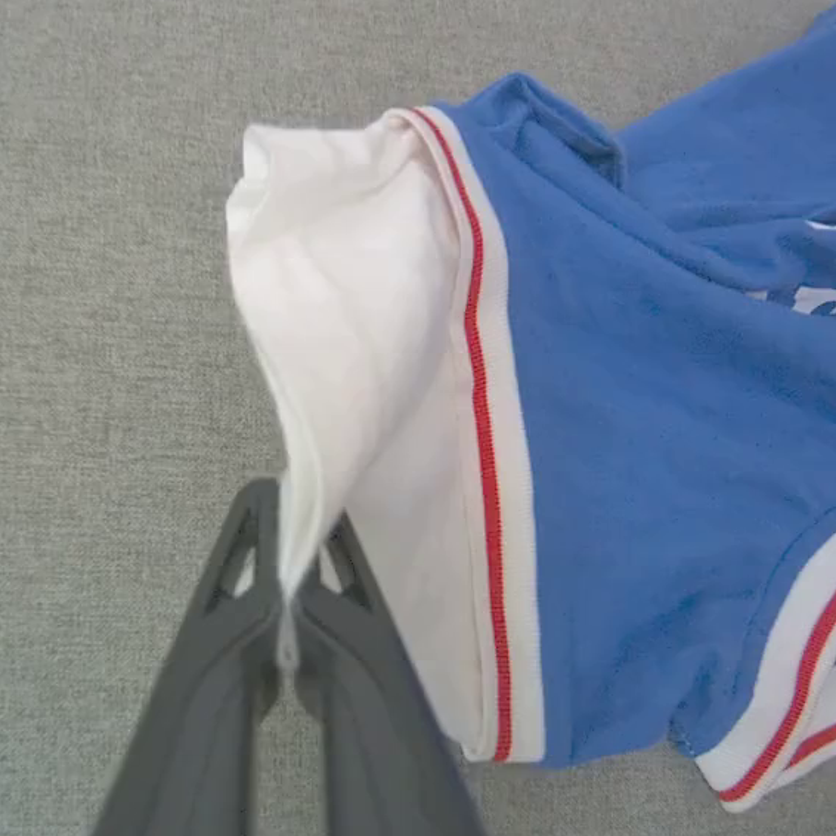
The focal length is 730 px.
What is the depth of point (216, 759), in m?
0.062
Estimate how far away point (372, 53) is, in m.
0.234
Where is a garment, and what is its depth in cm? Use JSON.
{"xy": [702, 427], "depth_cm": 20.1}
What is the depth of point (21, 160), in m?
0.199
